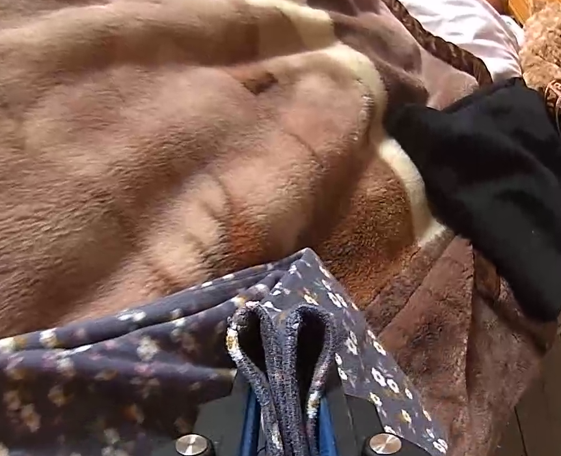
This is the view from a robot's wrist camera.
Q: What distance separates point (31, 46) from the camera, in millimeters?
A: 183
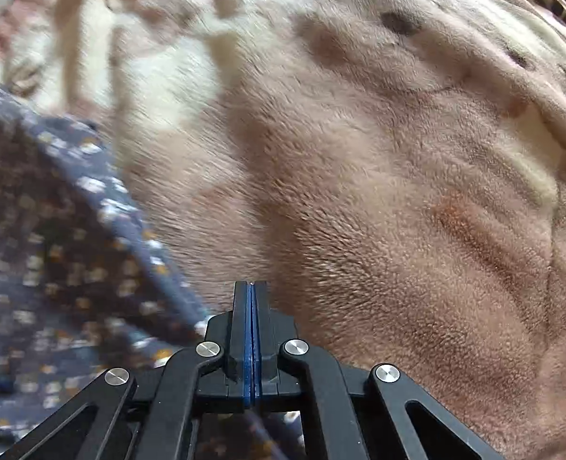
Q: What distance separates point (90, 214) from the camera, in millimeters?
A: 128
